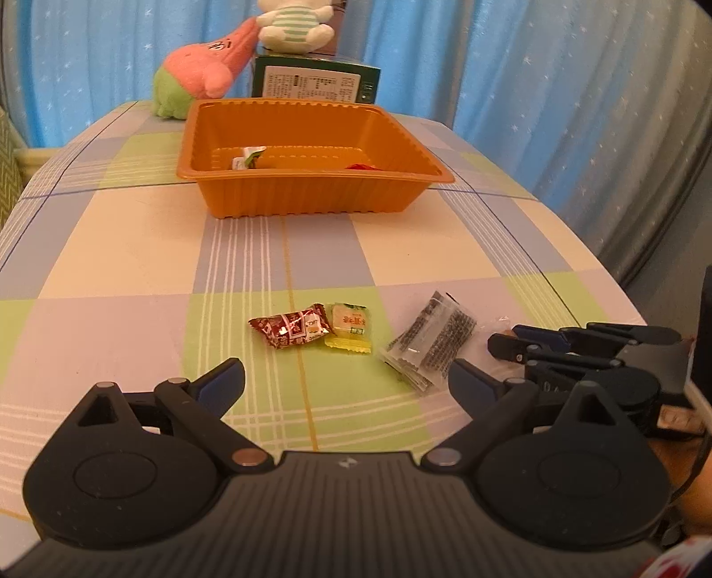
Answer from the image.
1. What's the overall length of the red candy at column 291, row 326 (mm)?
It's about 42 mm long.
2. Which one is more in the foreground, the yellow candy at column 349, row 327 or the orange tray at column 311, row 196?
I'd say the yellow candy.
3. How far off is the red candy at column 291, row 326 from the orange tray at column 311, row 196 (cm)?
That's roughly 14.7 cm.
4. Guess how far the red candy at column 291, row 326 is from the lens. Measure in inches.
8.2 in or so.
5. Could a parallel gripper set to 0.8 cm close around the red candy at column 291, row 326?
No.
